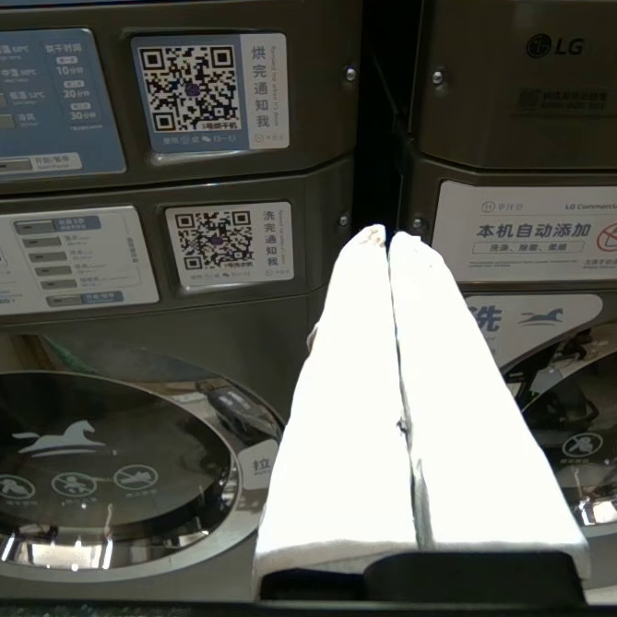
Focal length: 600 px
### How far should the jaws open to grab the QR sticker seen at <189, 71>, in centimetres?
6.2 centimeters

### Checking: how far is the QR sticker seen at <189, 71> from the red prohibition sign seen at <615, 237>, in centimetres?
39.0 centimeters

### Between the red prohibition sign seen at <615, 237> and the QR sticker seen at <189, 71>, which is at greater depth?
the red prohibition sign

